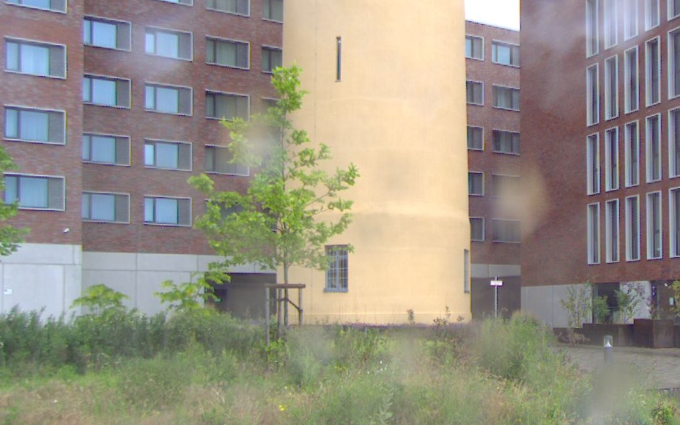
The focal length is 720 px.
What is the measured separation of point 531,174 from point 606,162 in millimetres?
5780

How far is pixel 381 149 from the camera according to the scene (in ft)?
99.4

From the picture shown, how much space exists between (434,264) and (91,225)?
19.7 meters

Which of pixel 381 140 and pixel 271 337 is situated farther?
pixel 381 140

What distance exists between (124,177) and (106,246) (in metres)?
3.73

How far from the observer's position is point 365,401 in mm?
8198

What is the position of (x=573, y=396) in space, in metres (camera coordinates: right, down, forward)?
(3.15, 2.37, 9.29)

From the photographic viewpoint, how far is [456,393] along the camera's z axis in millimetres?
8461

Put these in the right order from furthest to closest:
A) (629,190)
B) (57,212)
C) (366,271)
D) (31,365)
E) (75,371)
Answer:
(57,212)
(629,190)
(366,271)
(31,365)
(75,371)

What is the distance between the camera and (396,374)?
27.9 ft

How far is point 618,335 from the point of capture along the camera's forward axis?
25.4m

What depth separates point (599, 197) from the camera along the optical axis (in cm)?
3487

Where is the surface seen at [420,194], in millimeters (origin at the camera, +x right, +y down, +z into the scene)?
(3420, -713, 30423)

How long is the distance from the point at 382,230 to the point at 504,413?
21.5m

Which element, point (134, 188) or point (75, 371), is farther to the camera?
point (134, 188)

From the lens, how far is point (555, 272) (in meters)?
37.8

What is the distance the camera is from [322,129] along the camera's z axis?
31105mm

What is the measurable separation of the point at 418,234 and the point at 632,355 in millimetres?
17613

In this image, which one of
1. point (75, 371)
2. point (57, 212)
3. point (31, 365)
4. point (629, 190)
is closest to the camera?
point (75, 371)

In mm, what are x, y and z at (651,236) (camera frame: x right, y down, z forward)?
(14407, 1012, 32081)

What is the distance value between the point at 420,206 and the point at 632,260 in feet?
35.4

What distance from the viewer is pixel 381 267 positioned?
97.2ft

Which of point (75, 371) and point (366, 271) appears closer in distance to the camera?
point (75, 371)
